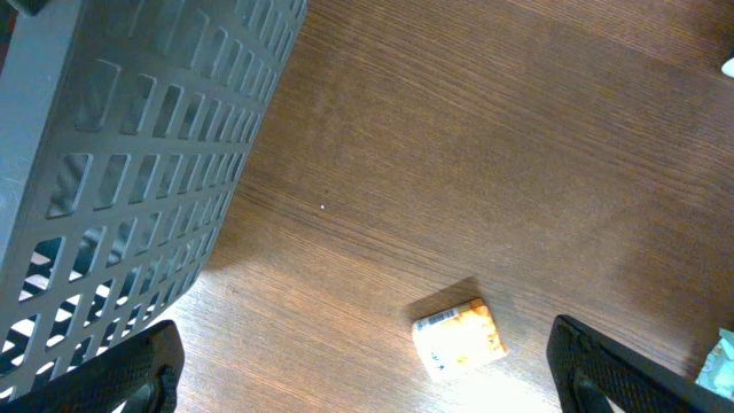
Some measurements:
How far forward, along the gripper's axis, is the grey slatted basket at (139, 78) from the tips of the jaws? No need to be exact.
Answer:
around 9 cm
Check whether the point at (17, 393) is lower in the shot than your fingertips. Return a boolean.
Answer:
true
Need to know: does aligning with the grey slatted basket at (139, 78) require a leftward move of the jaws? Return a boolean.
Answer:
true
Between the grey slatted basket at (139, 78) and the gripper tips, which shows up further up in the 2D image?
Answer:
the grey slatted basket at (139, 78)
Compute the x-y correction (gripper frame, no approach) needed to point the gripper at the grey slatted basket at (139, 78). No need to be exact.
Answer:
left: 9 cm / up: 5 cm
